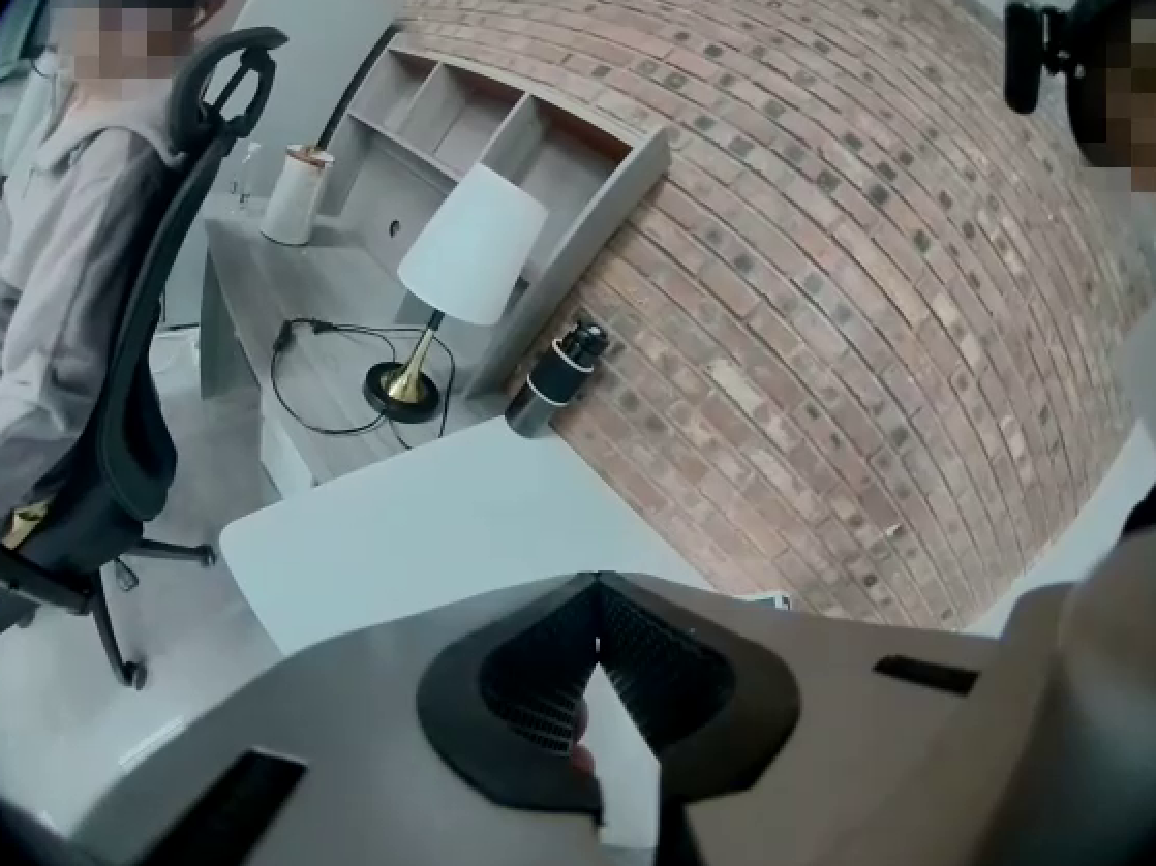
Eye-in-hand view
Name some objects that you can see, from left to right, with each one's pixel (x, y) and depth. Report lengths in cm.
white table lamp: [466, 263]; 34.2 cm
black bottle: [555, 379]; 55.0 cm

